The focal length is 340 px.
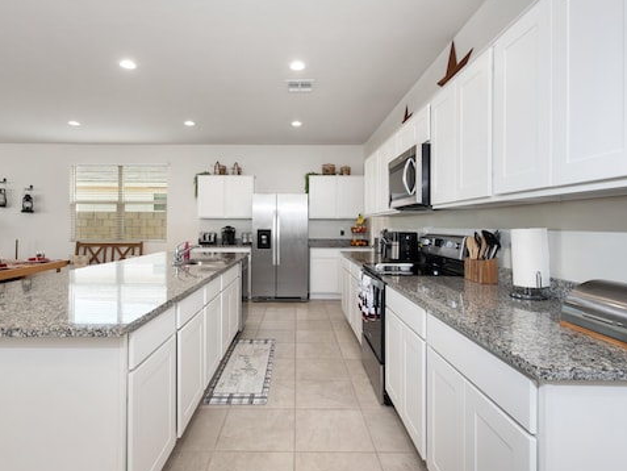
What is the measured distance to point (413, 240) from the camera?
3.15 metres

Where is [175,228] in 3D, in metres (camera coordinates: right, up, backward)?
(-2.51, 0.13, -6.02)

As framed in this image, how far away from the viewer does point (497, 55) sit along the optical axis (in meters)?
1.64

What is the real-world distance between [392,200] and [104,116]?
3.98 metres

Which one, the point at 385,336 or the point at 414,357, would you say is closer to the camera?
the point at 414,357

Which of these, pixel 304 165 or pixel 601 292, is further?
pixel 304 165

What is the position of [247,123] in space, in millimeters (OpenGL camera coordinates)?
(-951, 1595, -4814)

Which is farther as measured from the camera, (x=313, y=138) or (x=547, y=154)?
(x=313, y=138)

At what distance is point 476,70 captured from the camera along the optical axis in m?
1.82

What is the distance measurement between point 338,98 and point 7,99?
12.8 ft

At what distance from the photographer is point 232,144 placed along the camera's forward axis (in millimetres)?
5992

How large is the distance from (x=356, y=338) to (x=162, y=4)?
326cm

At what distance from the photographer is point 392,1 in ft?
7.57

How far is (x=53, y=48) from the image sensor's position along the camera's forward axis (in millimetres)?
2720

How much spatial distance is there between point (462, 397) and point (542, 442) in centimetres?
37

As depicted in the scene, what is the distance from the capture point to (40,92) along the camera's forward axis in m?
3.63

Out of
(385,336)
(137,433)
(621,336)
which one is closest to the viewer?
(621,336)

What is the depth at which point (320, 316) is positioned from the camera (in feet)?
15.0

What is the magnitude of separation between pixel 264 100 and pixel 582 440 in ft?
12.9

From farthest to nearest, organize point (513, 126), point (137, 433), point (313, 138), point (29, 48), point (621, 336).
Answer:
point (313, 138)
point (29, 48)
point (513, 126)
point (137, 433)
point (621, 336)

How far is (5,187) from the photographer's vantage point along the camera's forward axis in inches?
226

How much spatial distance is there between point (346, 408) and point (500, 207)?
1.60 meters

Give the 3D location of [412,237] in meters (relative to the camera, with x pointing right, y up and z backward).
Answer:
(0.87, -0.02, -3.16)
